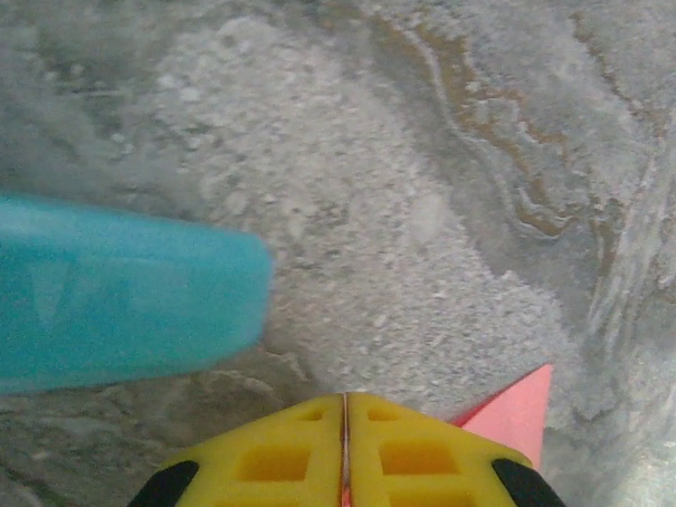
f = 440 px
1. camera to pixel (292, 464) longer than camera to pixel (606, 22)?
No
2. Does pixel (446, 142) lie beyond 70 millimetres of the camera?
Yes
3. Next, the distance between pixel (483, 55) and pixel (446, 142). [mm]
22 millimetres
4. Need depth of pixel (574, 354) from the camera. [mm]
166 millimetres
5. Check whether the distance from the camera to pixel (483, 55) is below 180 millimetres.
Yes
